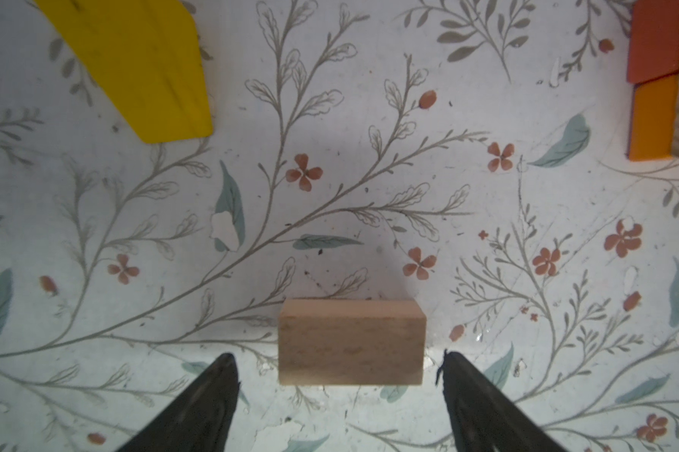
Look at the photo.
<question>To bring the yellow block near <138, 63> toward the plain tan block near <352, 341>, should the gripper drag it rightward in the image? Answer in JSON.</question>
<answer>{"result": "yes"}</answer>
<question>If the gripper needs to retreat from the yellow block near <138, 63>, does it go right or left from the camera's viewpoint? Answer in JSON.</question>
<answer>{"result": "right"}</answer>
